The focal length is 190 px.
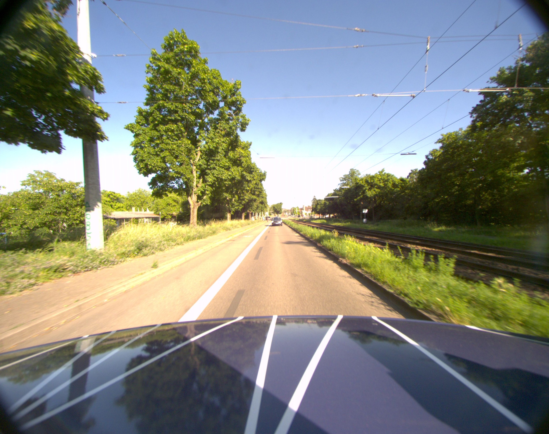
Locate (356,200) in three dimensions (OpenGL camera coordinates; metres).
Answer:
(18.39, 4.28, -43.79)

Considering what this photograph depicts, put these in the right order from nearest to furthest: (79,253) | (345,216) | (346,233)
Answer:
(79,253), (346,233), (345,216)

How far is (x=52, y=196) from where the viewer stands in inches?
1019

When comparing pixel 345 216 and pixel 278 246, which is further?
pixel 345 216

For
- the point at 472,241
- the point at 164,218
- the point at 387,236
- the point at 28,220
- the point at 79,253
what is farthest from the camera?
the point at 164,218

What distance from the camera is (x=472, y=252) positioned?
342 inches

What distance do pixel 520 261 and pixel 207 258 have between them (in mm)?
11883

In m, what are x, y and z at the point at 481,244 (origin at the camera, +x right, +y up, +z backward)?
(9.97, -1.24, -9.31)

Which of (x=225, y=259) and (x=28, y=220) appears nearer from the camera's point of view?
(x=225, y=259)

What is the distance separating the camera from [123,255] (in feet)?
21.7

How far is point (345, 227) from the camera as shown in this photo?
27.0 metres

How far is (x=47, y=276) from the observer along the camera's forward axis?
4677mm

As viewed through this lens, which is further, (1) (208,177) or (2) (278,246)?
(1) (208,177)

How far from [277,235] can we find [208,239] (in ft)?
20.0

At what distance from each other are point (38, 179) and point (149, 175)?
83.0ft

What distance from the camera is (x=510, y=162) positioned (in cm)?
1599

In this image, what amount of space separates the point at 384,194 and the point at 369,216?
11.7m

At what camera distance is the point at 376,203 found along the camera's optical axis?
1964 inches

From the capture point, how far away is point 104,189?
231 ft

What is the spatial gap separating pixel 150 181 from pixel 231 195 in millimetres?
7550

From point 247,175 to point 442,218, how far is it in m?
29.9

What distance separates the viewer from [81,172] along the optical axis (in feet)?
22.4

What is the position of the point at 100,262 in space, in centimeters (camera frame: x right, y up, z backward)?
(-524, -130, -575)
